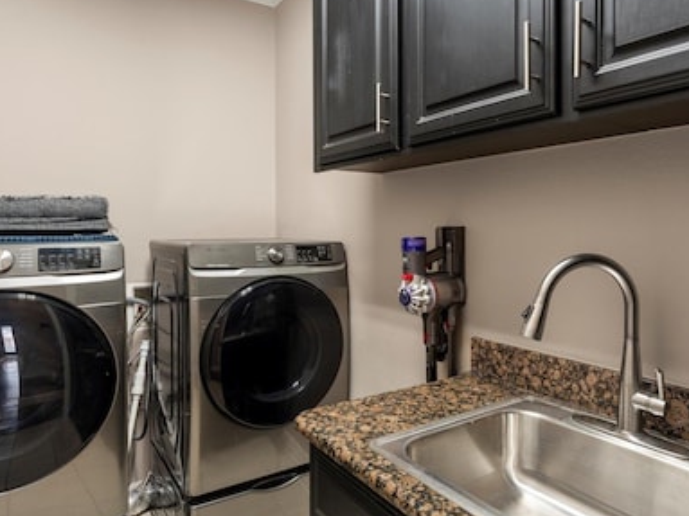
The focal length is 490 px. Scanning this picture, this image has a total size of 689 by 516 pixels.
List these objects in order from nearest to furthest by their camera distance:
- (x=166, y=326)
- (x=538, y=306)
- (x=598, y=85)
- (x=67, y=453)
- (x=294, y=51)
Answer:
(x=598, y=85), (x=538, y=306), (x=67, y=453), (x=166, y=326), (x=294, y=51)

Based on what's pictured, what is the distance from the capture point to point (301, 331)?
80.8 inches

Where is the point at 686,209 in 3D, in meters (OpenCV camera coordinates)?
(0.75, -0.11, 1.02)

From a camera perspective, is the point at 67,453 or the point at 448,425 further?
the point at 67,453

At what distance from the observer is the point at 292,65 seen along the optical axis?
2.60 m

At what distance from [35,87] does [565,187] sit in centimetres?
222

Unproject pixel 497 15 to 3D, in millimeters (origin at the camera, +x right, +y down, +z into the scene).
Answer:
(326, -514, 1003)

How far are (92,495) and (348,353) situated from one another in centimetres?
101

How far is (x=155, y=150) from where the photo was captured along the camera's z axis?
2.50 m

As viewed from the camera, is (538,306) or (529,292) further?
(529,292)

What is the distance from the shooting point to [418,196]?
1.76 meters

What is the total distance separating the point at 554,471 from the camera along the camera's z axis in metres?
1.18

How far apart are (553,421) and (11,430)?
1542 millimetres

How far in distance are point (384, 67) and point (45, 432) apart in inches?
58.8

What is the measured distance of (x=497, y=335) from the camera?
4.85 feet

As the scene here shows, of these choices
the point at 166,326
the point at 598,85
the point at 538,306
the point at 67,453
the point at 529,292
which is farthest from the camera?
the point at 166,326

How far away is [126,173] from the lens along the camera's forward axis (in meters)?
2.44

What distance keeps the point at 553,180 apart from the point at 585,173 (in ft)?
0.31

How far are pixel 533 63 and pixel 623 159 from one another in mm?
382

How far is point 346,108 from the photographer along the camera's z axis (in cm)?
150

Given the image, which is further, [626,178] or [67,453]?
[67,453]

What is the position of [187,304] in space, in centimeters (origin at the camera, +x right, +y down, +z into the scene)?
(-55, 16, 182)

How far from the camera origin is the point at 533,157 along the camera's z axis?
52.9 inches
